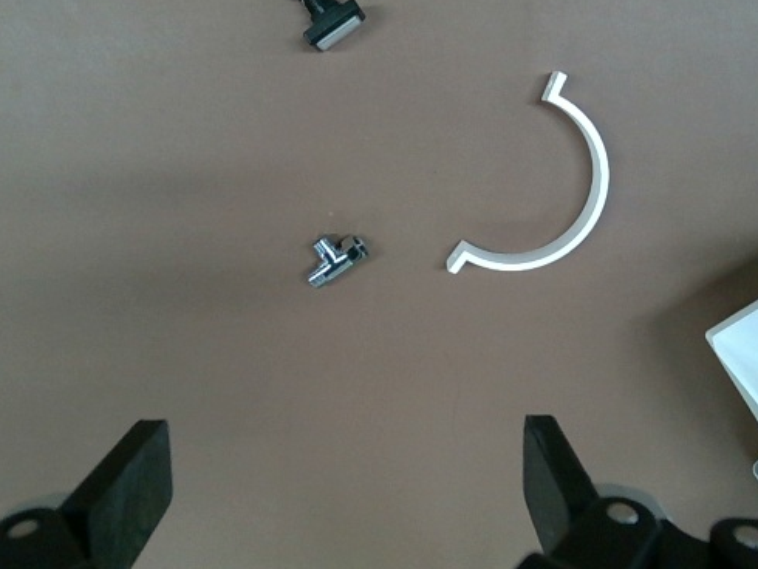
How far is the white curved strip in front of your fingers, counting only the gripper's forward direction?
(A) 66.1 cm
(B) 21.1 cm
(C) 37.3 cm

(C)

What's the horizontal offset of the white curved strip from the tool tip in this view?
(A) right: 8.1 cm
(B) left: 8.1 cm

(A)

